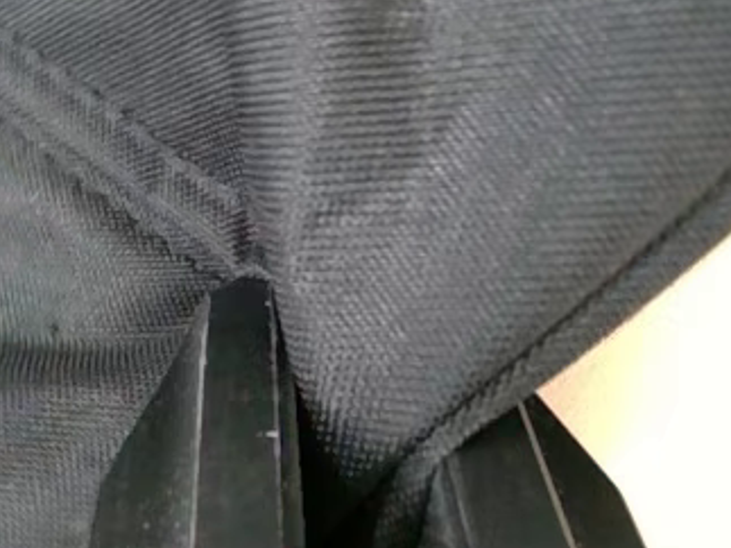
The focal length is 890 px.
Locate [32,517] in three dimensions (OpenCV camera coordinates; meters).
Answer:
(-0.037, 0.027, 0.097)

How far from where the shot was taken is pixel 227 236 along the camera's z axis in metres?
0.091

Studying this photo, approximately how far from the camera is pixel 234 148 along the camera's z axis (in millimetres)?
90

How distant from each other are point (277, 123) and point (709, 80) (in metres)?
0.035

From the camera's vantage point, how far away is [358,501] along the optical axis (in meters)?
0.070

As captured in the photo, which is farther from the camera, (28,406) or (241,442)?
(28,406)

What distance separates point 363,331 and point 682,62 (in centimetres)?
3.2

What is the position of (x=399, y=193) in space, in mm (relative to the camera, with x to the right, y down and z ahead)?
(2, -6, 72)

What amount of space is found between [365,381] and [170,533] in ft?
0.060

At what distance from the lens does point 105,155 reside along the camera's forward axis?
95 millimetres

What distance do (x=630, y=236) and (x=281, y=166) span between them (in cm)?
2.9

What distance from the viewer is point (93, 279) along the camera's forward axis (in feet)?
0.318

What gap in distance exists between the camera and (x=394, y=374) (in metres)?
0.069

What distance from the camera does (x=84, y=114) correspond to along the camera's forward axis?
95mm

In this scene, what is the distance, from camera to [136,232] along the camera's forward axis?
95 millimetres

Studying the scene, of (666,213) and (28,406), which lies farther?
(28,406)

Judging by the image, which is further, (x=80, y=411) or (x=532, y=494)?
(x=80, y=411)

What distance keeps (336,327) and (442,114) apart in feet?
0.063

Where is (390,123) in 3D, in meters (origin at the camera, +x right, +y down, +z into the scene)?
(0.002, -0.012, 0.074)

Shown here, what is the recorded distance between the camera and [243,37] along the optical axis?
8.2 cm

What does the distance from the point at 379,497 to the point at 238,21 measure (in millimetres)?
45
